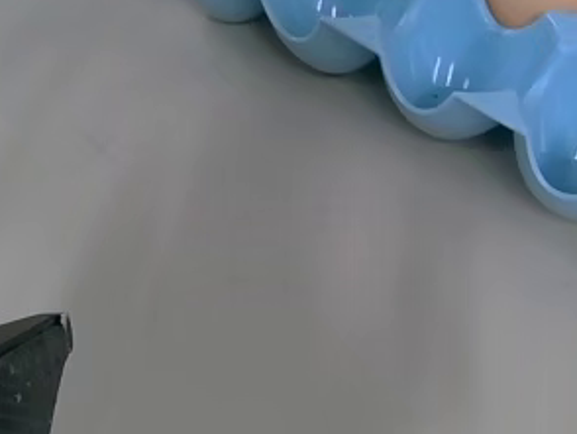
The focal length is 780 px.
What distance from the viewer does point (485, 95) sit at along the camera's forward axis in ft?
0.69

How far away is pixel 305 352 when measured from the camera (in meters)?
0.19

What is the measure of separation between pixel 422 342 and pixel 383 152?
0.232 ft

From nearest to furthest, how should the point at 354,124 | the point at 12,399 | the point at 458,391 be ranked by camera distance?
the point at 12,399 → the point at 458,391 → the point at 354,124

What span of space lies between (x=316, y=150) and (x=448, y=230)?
0.05 metres

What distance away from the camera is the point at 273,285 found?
20.0cm

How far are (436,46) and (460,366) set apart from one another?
0.344 ft

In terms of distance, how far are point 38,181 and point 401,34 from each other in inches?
4.54

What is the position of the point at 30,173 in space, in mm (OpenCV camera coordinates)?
(-72, -12, 220)

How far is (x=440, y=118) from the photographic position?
0.22 meters

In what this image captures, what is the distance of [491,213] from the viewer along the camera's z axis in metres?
0.23

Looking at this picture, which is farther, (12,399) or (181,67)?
(181,67)

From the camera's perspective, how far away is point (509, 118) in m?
0.21

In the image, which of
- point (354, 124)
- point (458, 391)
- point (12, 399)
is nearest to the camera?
point (12, 399)

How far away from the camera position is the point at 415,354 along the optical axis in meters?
0.19

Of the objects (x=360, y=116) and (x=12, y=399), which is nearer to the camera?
(x=12, y=399)

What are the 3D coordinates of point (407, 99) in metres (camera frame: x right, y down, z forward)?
(0.035, -0.035, 0.234)

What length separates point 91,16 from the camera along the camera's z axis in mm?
274

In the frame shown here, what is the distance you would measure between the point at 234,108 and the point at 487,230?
8.7 centimetres

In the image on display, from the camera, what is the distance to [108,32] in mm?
268

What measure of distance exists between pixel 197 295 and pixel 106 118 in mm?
72

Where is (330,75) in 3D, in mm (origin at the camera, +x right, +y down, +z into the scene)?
(14, -47, 261)

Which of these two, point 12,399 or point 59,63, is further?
point 59,63
